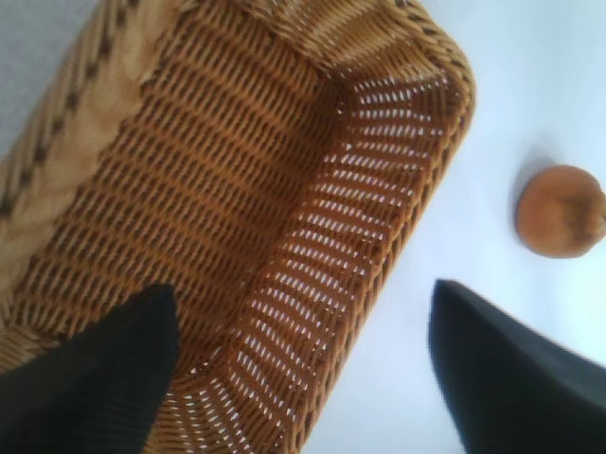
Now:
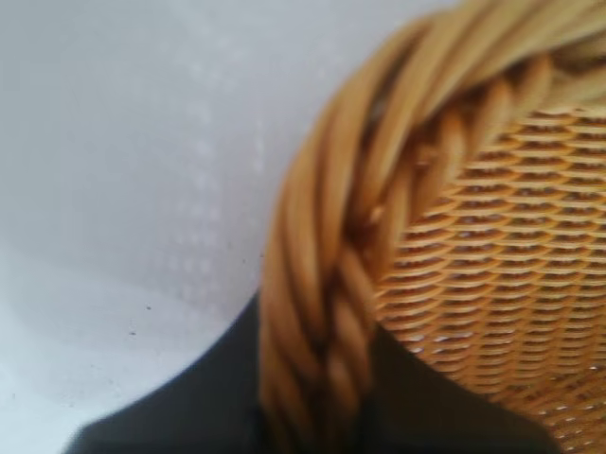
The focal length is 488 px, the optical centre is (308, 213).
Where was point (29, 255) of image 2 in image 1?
out of view
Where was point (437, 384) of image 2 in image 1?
on the gripper
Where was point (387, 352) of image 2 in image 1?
on the gripper
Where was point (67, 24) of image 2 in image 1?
out of view
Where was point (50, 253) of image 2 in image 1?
out of view
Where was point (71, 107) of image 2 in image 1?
out of view
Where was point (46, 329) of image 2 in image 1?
out of view
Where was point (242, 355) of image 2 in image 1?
on the gripper
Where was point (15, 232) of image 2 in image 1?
out of view
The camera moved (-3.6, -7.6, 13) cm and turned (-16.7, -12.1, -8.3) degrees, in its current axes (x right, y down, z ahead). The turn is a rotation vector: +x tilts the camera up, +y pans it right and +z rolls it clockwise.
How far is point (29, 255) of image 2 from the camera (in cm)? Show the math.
In image 1: out of view, so can't triangulate
Estimated depth ≈ 16.1 cm
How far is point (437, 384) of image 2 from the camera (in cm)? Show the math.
In image 1: it moves with the camera, so can't triangulate
Estimated depth ≈ 7.3 cm
